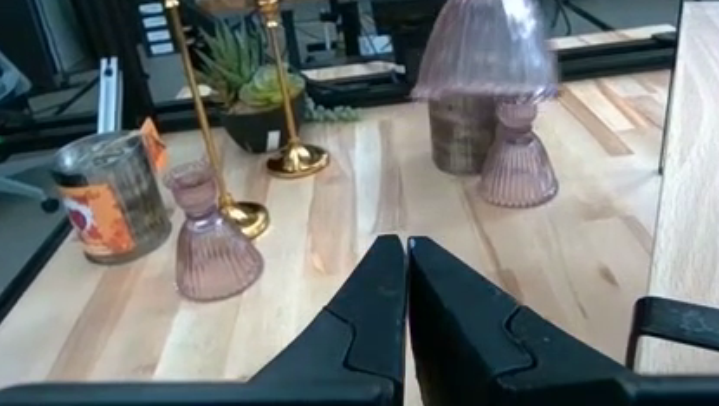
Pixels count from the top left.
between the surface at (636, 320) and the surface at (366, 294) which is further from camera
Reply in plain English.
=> In terms of distance to the camera, between the surface at (636, 320) and the surface at (366, 294) the larger belongs to the surface at (636, 320).
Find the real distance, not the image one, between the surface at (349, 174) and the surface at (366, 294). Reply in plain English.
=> The real-world distance between the surface at (349, 174) and the surface at (366, 294) is approximately 481mm.
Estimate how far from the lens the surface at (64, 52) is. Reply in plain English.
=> The distance from the camera to the surface at (64, 52) is 3523mm.
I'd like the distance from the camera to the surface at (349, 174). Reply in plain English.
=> In this image, the depth of the surface at (349, 174) is roughly 560mm.
